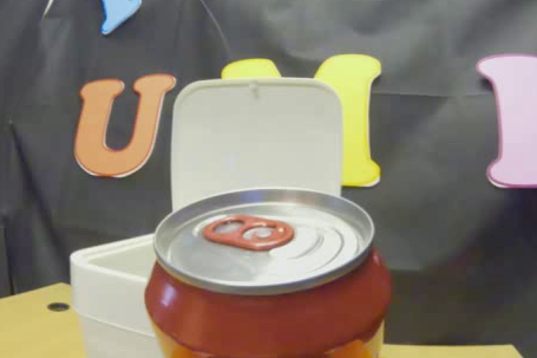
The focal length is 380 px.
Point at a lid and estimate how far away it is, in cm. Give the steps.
Position in the image: (254, 241)
Opposite edges: (154, 248), (373, 234)
Apparent size = √((373 − 154)² + (248 − 234)²) = 219 px
Real size ≈ 5.5 cm
Depth = focal length × real size ÷ apparent size = 380 × 5.5 ÷ 219 = 9.5 cm
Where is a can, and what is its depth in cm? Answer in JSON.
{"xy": [269, 288], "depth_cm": 7.6}
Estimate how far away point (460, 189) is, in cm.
66.2
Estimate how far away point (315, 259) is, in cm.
8.5
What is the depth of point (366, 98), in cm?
73.9
